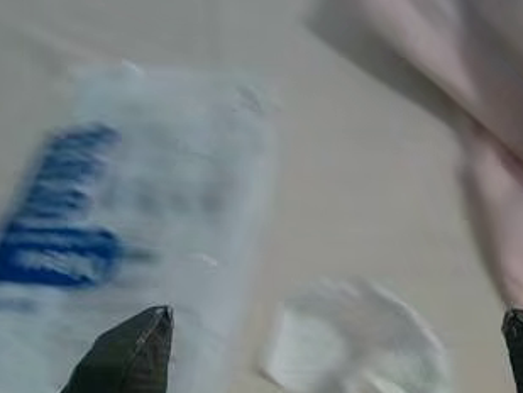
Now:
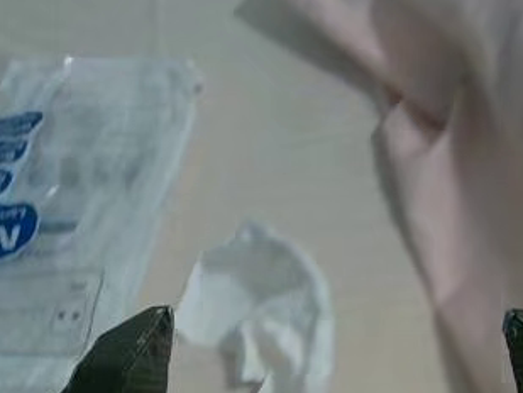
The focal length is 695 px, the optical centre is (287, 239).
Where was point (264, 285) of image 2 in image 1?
[364, 335]
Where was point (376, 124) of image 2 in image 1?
[462, 159]
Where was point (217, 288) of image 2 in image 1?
[310, 333]
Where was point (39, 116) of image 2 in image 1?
[112, 132]
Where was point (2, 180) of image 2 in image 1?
[77, 201]
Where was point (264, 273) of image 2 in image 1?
[365, 324]
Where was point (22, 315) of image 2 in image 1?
hidden
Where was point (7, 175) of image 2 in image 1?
[82, 196]
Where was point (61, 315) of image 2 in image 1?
hidden
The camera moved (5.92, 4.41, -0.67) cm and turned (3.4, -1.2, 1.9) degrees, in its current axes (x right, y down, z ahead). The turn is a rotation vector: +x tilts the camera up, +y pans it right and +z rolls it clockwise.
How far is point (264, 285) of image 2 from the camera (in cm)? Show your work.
In image 1: (364, 335)
Lens distortion: small
Corrected for the turn = (364, 335) rotated by (-3.4, 1.2, -1.9) degrees = (383, 375)
Disparity in x = 383 - 264 = 119 px
Pixels from centre = 383 - 287 = 96 px
Depth = (focal length * move right - pixels from centre * move ahead) / disparity = (695 * 5.92 - 96 * (-0.67)) / 119 = (4114.4 - (-64.32)) / 119 = 4178.72 / 119 = 35.1 cm
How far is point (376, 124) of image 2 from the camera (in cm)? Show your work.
In image 1: (462, 159)
Lens distortion: small
Corrected for the turn = (462, 159) rotated by (-3.4, 1.2, -1.9) degrees = (475, 194)
Disparity in x = 475 - 376 = 99 px
Pixels from centre = 475 - 287 = 188 px
Depth = (focal length * move right - pixels from centre * move ahead) / disparity = (695 * 5.92 - 188 * (-0.67)) / 99 = (4114.4 - (-125.96)) / 99 = 4240.36 / 99 = 42.8 cm
